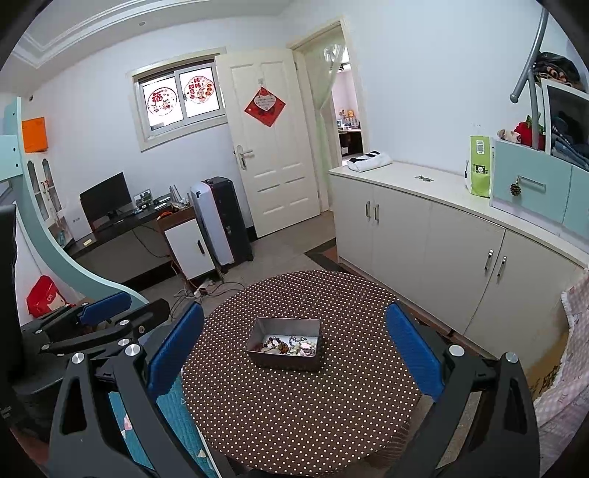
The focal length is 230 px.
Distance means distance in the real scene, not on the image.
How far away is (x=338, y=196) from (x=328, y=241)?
31.91 inches

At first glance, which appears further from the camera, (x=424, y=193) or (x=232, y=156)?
(x=232, y=156)

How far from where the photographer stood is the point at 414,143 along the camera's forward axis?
3.967 feet

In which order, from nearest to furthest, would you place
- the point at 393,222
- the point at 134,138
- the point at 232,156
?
the point at 393,222 < the point at 134,138 < the point at 232,156

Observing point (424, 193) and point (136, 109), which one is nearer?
point (424, 193)

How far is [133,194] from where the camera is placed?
1716 mm

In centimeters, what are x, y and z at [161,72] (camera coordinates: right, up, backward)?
(-128.5, 162.8, -144.4)

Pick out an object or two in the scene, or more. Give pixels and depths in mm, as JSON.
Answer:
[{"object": "tin", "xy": [285, 348], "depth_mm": 446}]

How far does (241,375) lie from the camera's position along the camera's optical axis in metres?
0.402

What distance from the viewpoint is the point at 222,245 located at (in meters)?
1.927

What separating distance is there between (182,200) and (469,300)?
7.022 feet

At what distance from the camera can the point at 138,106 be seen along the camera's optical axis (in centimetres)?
146.9

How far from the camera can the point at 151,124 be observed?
165.0 centimetres

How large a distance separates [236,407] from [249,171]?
2.153m

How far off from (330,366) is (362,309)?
17.1cm

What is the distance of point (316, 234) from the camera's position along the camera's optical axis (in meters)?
2.407

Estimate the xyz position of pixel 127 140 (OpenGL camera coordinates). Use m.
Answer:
(-1.530, 0.919, -1.509)

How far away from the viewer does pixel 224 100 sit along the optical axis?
1.774 meters
